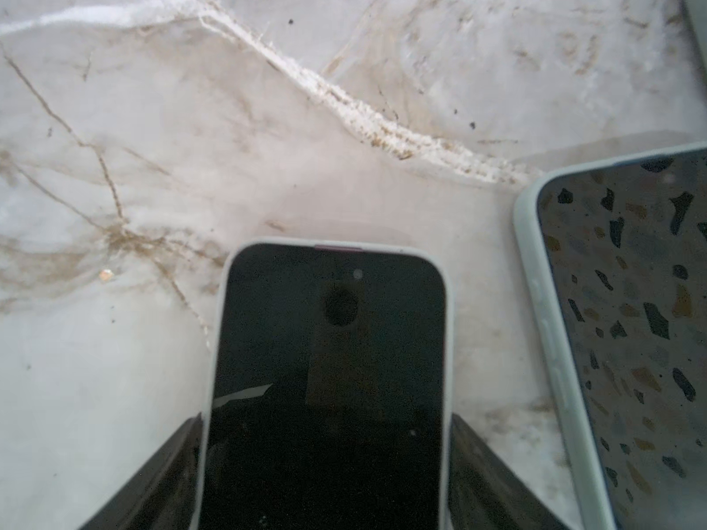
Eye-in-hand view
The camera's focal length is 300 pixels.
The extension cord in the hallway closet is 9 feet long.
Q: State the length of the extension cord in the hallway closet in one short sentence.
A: The extension cord is 9 feet long.
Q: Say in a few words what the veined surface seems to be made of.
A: Marble or marble-look stone
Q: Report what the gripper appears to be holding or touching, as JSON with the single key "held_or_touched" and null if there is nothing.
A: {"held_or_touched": "phone with a dark screen"}
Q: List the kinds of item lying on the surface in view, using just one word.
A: Phones
Q: What's the depth of the spot at pixel (27, 274) in this frame (mm)?
A: In this image, the depth of the spot at pixel (27, 274) is roughly 103 mm.
Q: Estimate the real-world distance between the spot at pixel (606, 320) and the spot at pixel (19, 180). I need it in mm.
A: The spot at pixel (606, 320) and the spot at pixel (19, 180) sit about 220 mm from each other.
Q: For my depth test, please say which of the phone at (327, 349) and the desk at (87, 137) is the farther object.
A: Between the phone at (327, 349) and the desk at (87, 137), the more distant from the lens is the desk.
Q: The desk at (87, 137) from the phone at (327, 349), distance (mm)?
A: From the desk at (87, 137) to the phone at (327, 349) it is 128 mm.
